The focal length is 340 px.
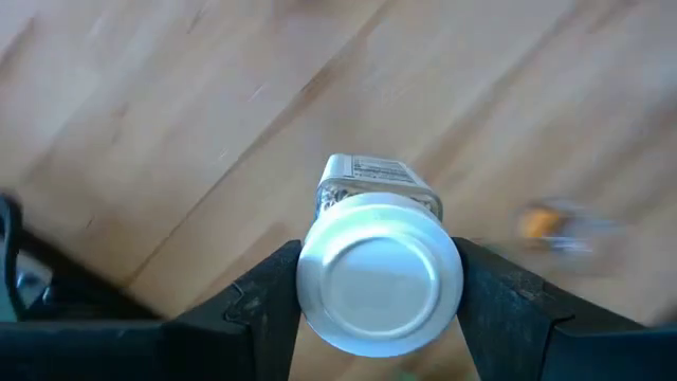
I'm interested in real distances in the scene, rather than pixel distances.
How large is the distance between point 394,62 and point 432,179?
8.6 cm

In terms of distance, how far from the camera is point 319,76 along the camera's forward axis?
22.0 centimetres

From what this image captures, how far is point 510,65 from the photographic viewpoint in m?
0.23

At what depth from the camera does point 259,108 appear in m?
0.22

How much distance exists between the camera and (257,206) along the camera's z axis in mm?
238

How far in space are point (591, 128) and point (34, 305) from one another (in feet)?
1.30

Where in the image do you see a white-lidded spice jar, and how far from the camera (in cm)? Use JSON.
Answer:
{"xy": [382, 280], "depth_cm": 8.6}

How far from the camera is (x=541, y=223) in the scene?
27.1 centimetres

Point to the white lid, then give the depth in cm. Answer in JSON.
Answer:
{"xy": [307, 286], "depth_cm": 8.8}

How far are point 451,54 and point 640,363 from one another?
0.719 feet

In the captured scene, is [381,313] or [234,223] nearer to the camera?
[381,313]

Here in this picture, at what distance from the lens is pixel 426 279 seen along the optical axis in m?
0.09

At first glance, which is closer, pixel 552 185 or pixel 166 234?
pixel 166 234

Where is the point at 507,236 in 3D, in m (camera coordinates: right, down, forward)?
(0.132, 0.034, 0.271)

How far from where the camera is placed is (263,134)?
22.5cm

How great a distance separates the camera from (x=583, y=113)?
251 mm

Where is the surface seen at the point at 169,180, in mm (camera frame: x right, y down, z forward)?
(-113, -9, 226)

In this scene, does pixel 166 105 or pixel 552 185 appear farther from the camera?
pixel 552 185

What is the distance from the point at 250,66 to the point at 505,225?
220 millimetres
